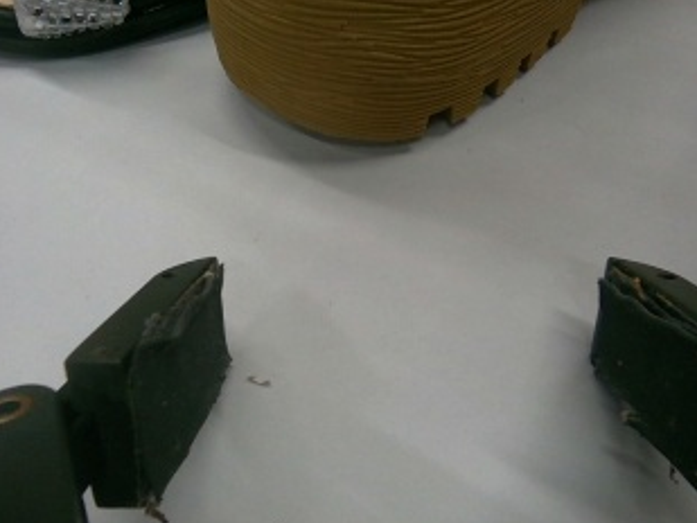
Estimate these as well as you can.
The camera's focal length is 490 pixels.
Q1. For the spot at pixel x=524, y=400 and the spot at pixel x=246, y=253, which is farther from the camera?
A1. the spot at pixel x=246, y=253

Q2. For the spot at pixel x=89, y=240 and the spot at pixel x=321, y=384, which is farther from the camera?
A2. the spot at pixel x=89, y=240

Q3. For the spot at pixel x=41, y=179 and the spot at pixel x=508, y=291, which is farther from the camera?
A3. the spot at pixel x=41, y=179

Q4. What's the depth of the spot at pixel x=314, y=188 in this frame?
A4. 13.1 cm

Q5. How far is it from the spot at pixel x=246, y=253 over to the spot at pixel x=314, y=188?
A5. 2.6 cm

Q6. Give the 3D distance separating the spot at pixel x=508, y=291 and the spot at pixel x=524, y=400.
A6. 2.5 cm

